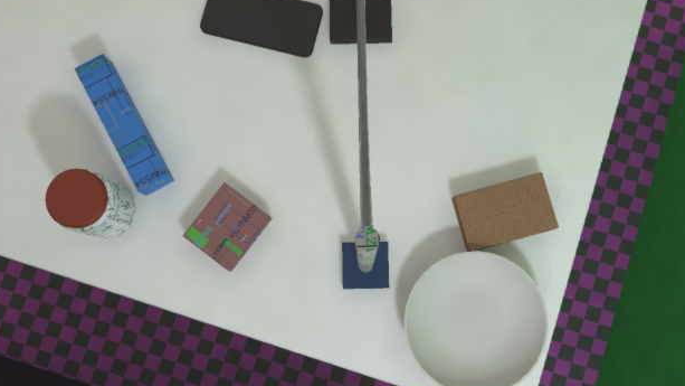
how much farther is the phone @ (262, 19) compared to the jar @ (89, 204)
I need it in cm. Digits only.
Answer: 14.1
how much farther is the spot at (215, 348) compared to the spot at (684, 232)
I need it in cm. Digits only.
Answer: 27.3
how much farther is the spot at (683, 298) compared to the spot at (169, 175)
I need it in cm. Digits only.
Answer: 44.1
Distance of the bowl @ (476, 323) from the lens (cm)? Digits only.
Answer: 93.8
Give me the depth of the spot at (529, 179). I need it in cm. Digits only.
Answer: 94.1
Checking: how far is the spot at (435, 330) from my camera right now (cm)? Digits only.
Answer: 93.8
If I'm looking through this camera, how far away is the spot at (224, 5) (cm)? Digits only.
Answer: 100.8
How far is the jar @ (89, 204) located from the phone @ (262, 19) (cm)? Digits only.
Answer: 34.2
